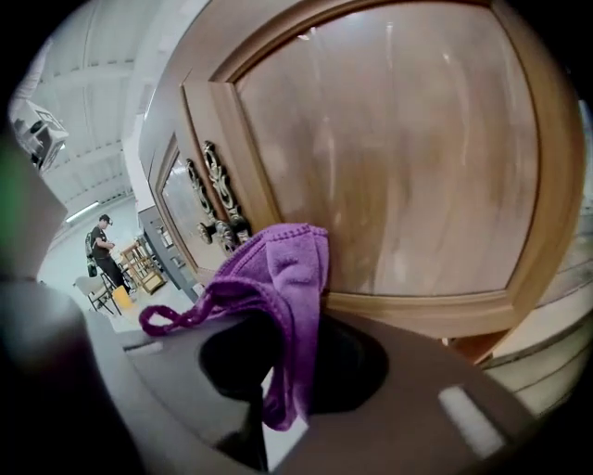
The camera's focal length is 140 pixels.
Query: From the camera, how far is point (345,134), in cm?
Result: Close to 6.0 cm.
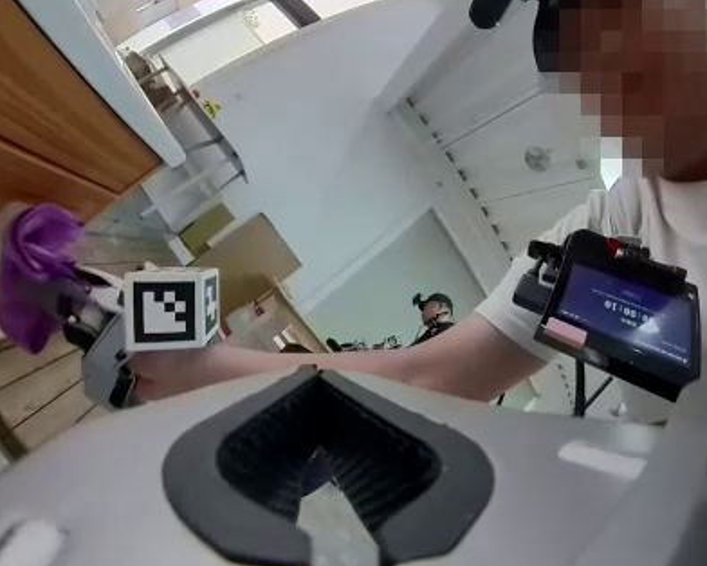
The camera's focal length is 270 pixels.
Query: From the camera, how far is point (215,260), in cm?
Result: Close to 223.1 cm.
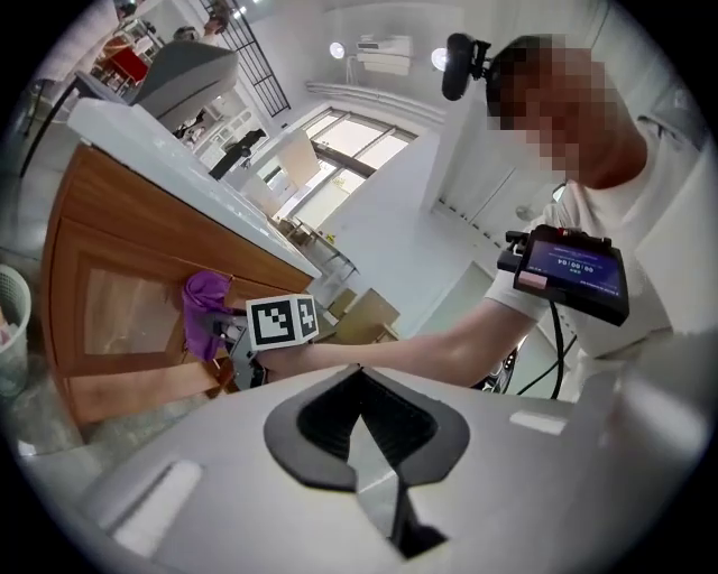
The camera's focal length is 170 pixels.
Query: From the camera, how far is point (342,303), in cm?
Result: Close to 271.8 cm.
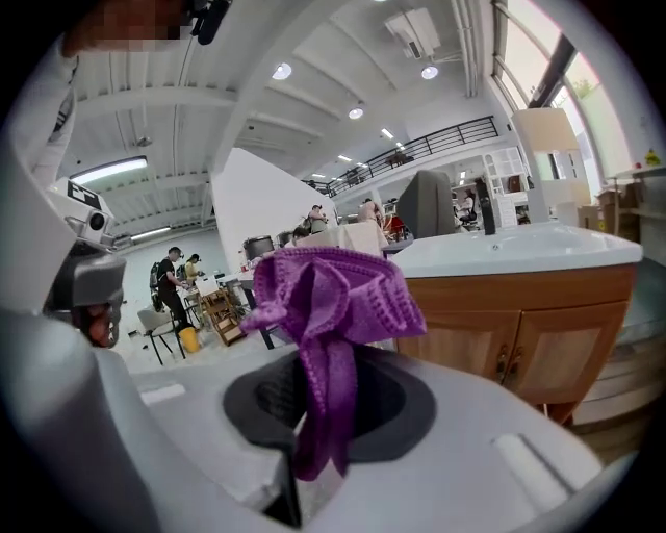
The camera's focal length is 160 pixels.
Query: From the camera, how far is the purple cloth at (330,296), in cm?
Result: Close to 9.2 cm.
